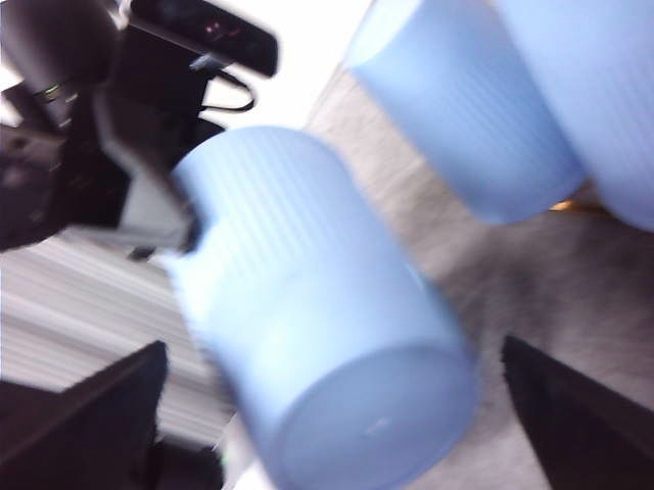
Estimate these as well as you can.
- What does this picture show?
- A blurry close-up shows light blue ribbed cups over a greyish surface, with black gripper parts and other dark equipment around them.
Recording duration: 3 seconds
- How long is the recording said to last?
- 3 seconds
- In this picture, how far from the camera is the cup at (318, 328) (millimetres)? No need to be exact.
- Looking through the camera, the cup at (318, 328) is about 131 mm away.
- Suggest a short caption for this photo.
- Blue cups near a robot gripper
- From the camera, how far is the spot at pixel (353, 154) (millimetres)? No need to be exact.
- The distance between the lens and the spot at pixel (353, 154) is 545 mm.
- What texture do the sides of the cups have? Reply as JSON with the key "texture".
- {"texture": "ribbed"}
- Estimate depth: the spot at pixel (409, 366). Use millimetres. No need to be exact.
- In camera coordinates, the spot at pixel (409, 366) has a depth of 132 mm.
